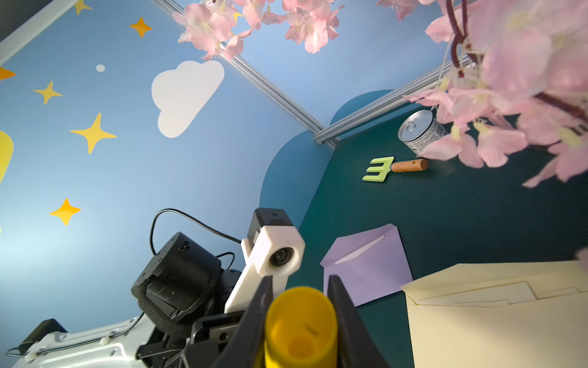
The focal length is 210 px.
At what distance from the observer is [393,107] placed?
59.7 centimetres

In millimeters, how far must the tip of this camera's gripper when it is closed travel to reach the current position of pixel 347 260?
423

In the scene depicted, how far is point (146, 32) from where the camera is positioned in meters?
0.665

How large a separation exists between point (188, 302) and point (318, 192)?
62.1 cm

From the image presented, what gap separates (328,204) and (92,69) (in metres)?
0.797

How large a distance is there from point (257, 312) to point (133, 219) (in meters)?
0.681

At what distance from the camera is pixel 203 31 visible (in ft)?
0.697

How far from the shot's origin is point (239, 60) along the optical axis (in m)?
0.754

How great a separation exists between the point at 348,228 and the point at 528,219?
32.7 centimetres

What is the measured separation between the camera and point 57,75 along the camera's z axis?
0.559 m

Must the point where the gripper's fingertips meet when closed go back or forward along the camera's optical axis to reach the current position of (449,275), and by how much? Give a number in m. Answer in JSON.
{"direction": "forward", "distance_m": 0.171}

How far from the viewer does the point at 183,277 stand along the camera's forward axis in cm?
20.2

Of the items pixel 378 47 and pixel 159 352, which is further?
pixel 378 47

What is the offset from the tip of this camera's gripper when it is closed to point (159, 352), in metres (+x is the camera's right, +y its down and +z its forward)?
(-0.156, 0.137, 0.135)

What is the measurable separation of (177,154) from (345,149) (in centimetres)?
59.0

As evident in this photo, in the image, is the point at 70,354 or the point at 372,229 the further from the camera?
the point at 372,229

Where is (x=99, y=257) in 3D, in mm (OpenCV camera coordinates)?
(-519, 212, 547)

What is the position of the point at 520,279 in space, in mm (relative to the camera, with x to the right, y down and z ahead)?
(264, 118, 240)

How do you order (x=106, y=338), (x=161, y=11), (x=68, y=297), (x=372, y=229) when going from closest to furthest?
1. (x=106, y=338)
2. (x=372, y=229)
3. (x=68, y=297)
4. (x=161, y=11)

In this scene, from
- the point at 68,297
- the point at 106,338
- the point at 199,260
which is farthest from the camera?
the point at 68,297

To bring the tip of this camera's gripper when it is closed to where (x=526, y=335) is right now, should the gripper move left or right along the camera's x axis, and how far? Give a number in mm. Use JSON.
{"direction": "right", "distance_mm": 239}

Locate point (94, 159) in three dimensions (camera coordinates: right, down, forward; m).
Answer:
(-0.552, -0.031, 0.567)

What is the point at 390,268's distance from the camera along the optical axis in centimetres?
38.0

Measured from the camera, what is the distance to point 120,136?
1.958 ft

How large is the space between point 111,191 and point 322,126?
73.2 centimetres

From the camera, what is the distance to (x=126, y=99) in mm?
615
